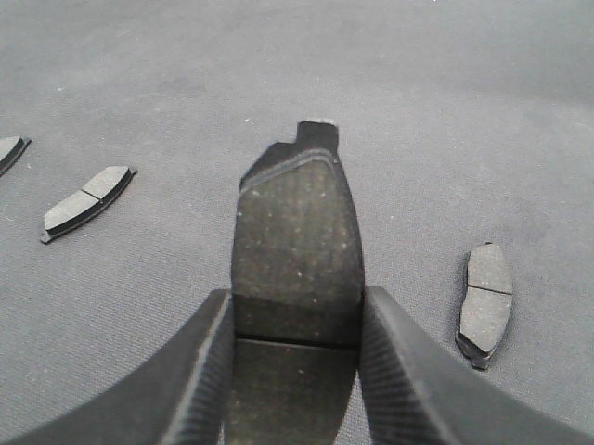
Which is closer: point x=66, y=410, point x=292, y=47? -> point x=66, y=410
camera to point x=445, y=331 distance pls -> 34.8 centimeters
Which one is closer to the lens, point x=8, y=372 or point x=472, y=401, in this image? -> point x=472, y=401
